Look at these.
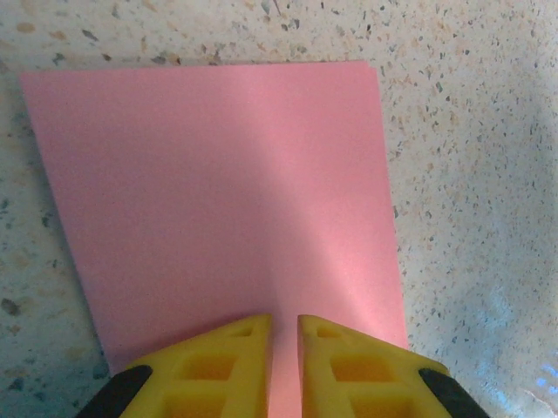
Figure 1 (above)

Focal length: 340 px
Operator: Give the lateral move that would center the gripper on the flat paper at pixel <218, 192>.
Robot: 1.6 centimeters left
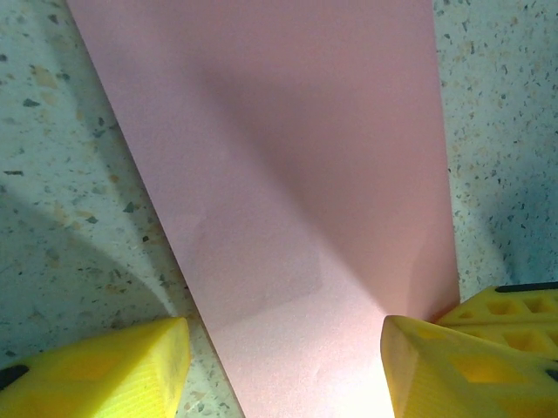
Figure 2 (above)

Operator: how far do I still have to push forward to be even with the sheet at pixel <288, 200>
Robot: 2.5 centimeters
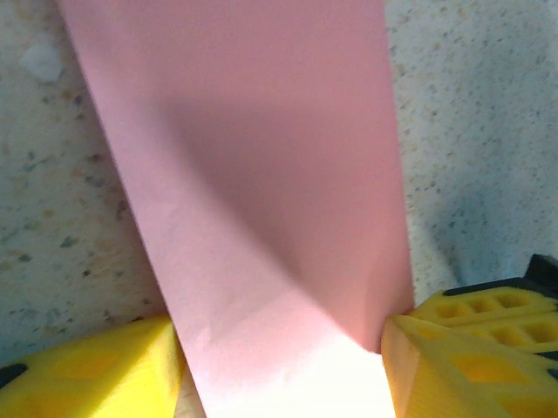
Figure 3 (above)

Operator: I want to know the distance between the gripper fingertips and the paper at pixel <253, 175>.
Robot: 4.5 centimeters
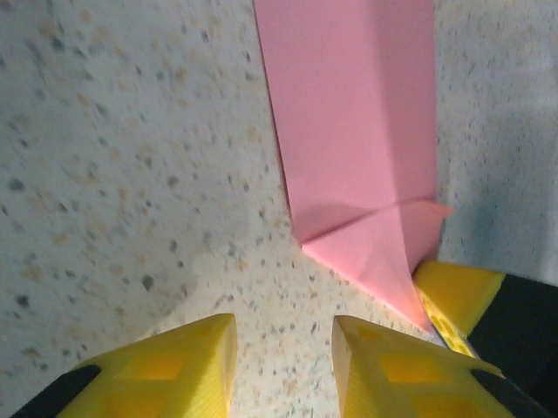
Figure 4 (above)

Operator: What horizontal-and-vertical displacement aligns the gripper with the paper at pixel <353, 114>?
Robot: 2.7 centimeters right / 4.5 centimeters up
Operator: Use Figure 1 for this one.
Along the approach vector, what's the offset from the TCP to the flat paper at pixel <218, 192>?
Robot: 0.8 centimeters
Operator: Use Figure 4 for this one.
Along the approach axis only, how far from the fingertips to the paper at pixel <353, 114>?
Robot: 7.1 centimeters
